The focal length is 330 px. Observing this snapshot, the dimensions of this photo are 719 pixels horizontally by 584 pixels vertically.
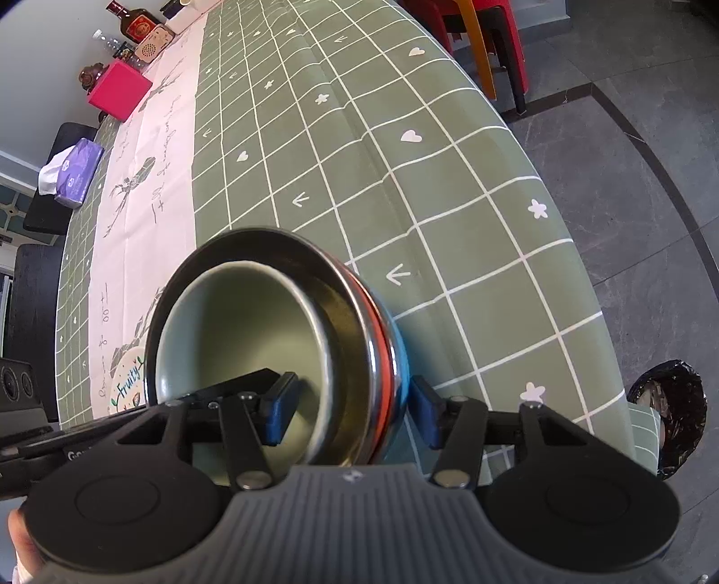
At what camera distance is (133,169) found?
1.446 feet

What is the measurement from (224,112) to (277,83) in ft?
0.269

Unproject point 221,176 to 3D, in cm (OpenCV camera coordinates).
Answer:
(-13.6, -13.0, 31.0)

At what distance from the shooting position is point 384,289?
8.17 inches

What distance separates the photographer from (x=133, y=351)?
0.276m

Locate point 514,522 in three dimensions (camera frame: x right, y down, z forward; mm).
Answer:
(27, 37, 43)

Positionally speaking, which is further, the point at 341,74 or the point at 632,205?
the point at 632,205

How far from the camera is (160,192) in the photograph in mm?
367

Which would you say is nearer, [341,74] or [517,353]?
[517,353]

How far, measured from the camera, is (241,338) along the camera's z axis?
155 mm

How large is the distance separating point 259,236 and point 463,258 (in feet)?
0.386

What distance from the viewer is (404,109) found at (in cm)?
23.2

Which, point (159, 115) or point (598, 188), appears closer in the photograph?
point (159, 115)

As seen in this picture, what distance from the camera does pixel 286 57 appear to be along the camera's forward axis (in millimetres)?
316

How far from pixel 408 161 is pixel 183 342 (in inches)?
7.19

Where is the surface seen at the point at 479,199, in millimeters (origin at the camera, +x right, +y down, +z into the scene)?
(77, -64, 192)

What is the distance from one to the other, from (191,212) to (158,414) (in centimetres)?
29.6

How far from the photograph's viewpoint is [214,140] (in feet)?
1.103

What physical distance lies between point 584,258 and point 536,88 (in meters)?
0.667

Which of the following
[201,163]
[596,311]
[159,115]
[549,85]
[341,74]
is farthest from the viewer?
[549,85]

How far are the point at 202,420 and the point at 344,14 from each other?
0.442 metres

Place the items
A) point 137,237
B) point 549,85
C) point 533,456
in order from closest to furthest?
point 533,456 → point 137,237 → point 549,85

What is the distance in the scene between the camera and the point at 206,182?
0.320m
